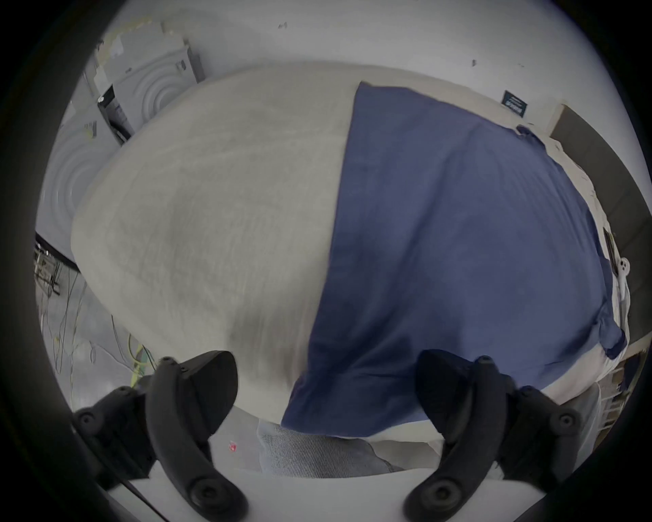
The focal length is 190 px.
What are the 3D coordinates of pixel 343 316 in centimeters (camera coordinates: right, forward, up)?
(1.1, 11.6, -3.4)

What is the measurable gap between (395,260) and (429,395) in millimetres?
90

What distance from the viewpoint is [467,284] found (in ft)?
0.41

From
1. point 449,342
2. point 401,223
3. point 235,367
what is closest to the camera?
point 235,367

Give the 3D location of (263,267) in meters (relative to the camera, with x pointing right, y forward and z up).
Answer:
(-0.044, 0.130, -0.004)

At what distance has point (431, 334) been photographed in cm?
11.4

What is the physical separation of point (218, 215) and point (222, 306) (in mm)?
84

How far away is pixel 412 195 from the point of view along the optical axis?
0.15m

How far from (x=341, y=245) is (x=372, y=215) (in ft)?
0.12

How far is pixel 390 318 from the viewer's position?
4.67 inches

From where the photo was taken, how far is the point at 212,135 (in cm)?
22.9

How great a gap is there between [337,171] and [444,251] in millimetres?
119

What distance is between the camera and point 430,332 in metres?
0.12

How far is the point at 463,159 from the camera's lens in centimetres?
18.7

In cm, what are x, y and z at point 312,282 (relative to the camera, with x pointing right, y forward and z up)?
(-0.9, 12.5, -1.3)

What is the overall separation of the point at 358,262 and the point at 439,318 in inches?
2.83

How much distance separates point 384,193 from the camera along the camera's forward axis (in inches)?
6.13

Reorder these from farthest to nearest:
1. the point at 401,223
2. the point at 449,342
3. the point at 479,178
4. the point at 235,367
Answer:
1. the point at 479,178
2. the point at 401,223
3. the point at 449,342
4. the point at 235,367

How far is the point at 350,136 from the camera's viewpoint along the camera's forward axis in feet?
0.65

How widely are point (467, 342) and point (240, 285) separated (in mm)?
169

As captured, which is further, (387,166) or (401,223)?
(387,166)

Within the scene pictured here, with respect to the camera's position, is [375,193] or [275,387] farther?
[375,193]

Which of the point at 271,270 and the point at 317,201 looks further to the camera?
the point at 317,201
